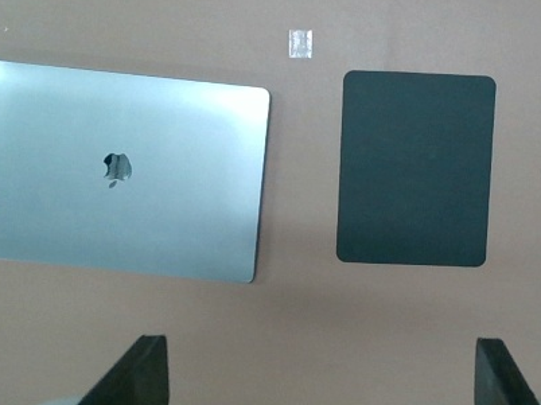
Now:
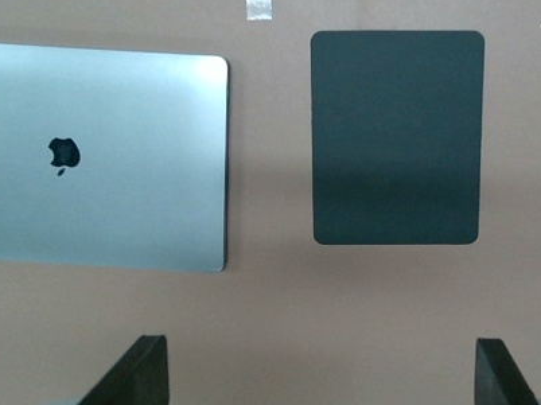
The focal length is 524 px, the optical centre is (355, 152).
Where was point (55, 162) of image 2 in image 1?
[108, 175]
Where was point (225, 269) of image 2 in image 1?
[254, 281]
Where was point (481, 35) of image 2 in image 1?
[493, 80]
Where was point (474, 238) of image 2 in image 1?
[482, 262]
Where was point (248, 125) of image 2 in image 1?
[283, 150]
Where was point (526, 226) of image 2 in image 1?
[529, 252]
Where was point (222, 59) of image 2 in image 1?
[265, 91]
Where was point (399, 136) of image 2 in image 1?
[417, 166]
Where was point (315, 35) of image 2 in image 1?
[348, 74]
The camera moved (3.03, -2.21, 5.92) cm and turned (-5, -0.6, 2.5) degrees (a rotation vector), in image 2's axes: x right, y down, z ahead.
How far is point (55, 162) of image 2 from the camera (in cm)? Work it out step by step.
Match in image 1: (108, 175)
Lens distortion: small
Without the rotation = (108, 175) rotated by (5, 0.6, -2.5) degrees = (115, 140)
Parallax in x = 115 − 55 = 60 px
Pixels from centre = 115 − 355 = -240 px
Depth = (focal length × move right − pixels from centre × move ahead) / parallax = (524 × 3.03 − (-240) × 5.92) / 60 = (1587.72 − (-1420.8)) / 60 = 3008.52 / 60 = 50.1 cm
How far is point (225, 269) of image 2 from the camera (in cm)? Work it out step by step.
Match in image 1: (254, 281)
Lens distortion: small
Without the rotation = (254, 281) rotated by (5, 0.6, -2.5) degrees = (266, 237)
Parallax in x = 266 − 225 = 41 px
Pixels from centre = 266 − 355 = -89 px
Depth = (focal length × move right − pixels from centre × move ahead) / parallax = (524 × 3.03 − (-89) × 5.92) / 41 = (1587.72 − (-526.88)) / 41 = 2114.6 / 41 = 51.6 cm
